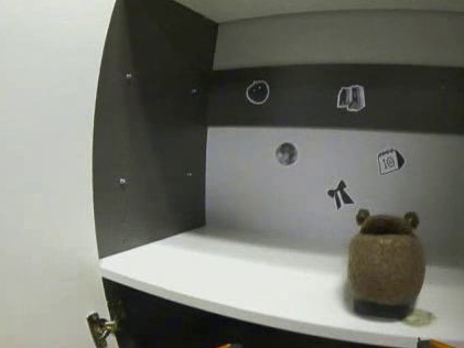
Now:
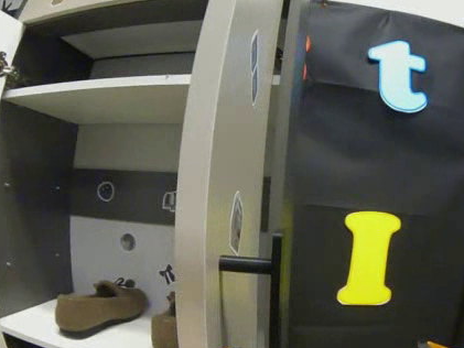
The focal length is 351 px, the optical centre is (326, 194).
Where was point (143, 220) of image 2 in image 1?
[309, 125]
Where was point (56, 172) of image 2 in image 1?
[191, 73]
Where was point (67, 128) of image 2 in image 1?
[205, 26]
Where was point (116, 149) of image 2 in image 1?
[268, 45]
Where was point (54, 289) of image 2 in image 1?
[183, 216]
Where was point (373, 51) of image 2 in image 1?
out of view
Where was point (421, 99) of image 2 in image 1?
out of view
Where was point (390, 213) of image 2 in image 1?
out of view
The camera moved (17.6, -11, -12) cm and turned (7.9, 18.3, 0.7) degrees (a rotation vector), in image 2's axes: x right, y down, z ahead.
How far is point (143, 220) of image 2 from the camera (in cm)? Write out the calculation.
In image 1: (309, 125)
Lens distortion: too large to triangulate
Depth by eye ≈ 65.3 cm
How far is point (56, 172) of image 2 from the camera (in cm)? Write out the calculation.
In image 1: (191, 73)
Lens distortion: too large to triangulate
Depth by eye ≈ 58.8 cm
